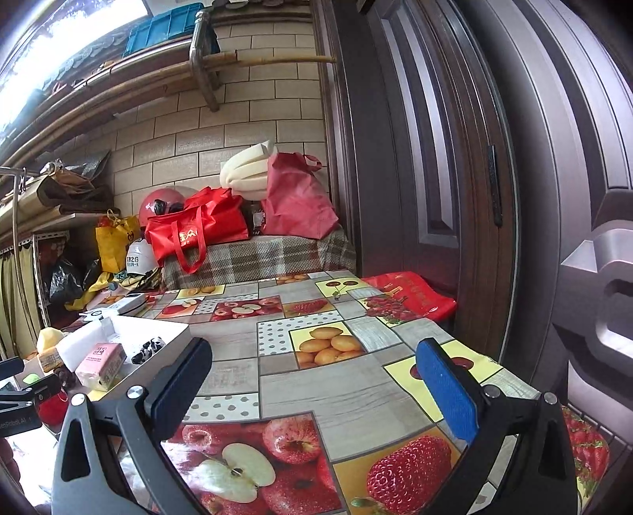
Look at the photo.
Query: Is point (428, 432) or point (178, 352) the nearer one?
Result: Point (428, 432).
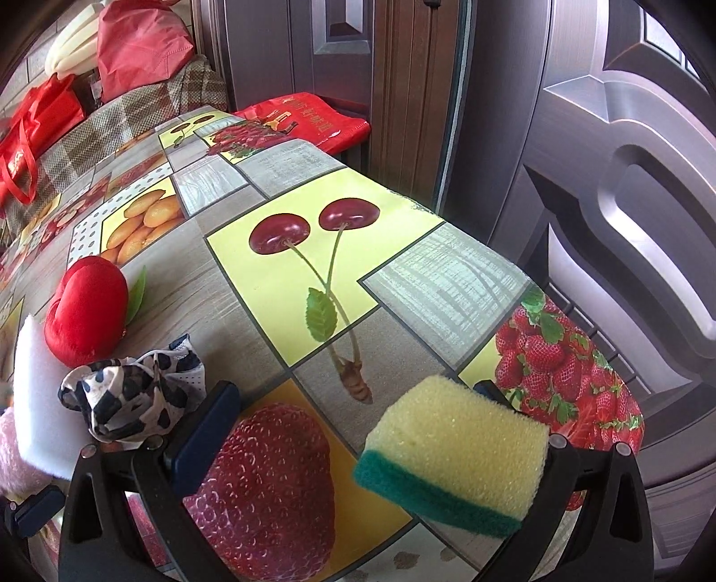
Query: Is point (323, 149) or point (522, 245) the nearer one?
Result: Point (522, 245).
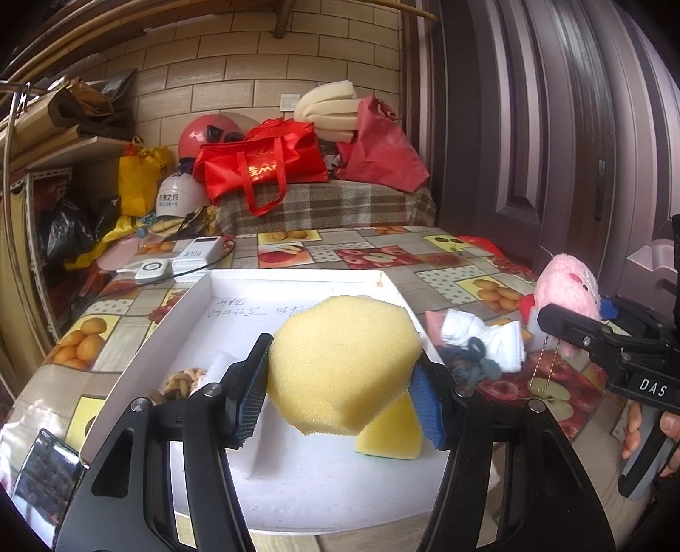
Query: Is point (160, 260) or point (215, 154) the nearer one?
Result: Point (160, 260).
